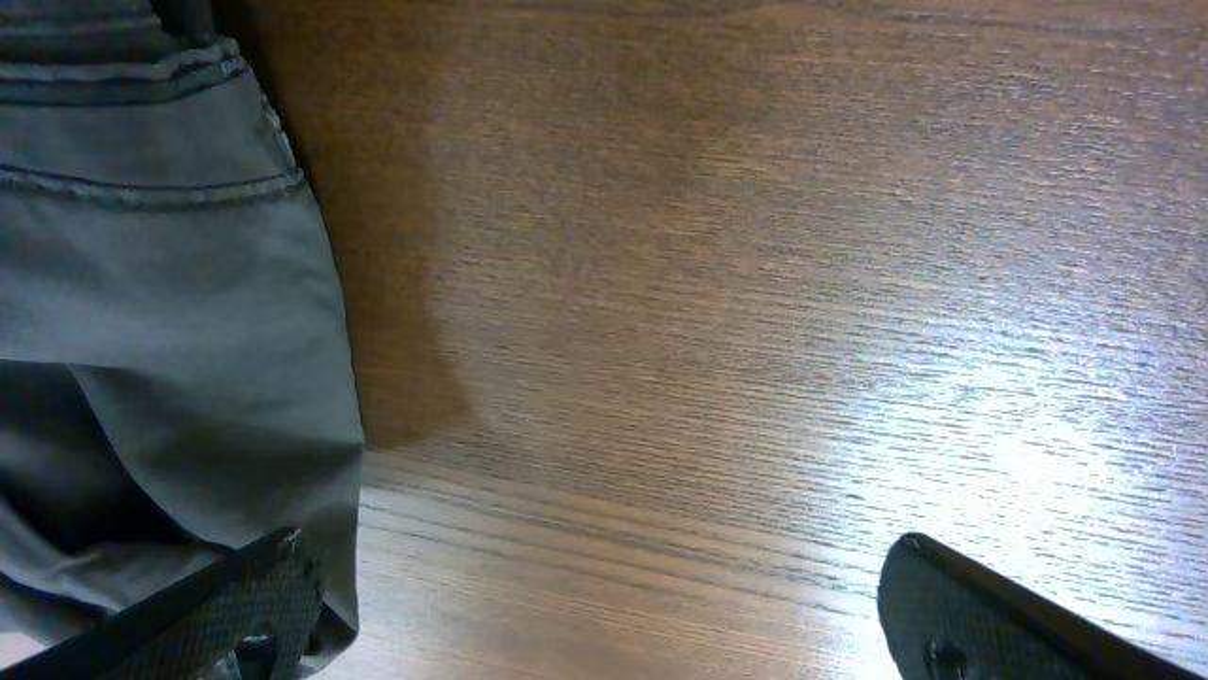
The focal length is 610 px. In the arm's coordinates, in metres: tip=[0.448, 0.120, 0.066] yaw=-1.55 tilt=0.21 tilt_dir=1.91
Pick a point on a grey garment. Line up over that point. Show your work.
Grey garment: pixel (182, 442)
Spot straight below the gripper: (657, 340)
Gap right in the image: about -0.127 m
Gap up in the image: about -0.030 m
Image right, in the arm's axes = (cos(yaw), sin(yaw)) = (cos(-1.55), sin(-1.55)) = (0.021, -1.000)
Image up, in the arm's axes = (-sin(yaw), cos(yaw)) = (1.000, 0.021)
Move = gap right * image right + gap up * image up = -0.127 * (0.021, -1.000) + (-0.030) * (1.000, 0.021) = (-0.033, 0.126) m
Goal = tip + move = (0.448, 0.120) + (-0.033, 0.126) = (0.415, 0.246) m
Length of the move = sqrt((-0.033)^2 + 0.126^2) = 0.130 m
Lined up before moving (within 0.02 m)? 0.130 >= 0.02, so no
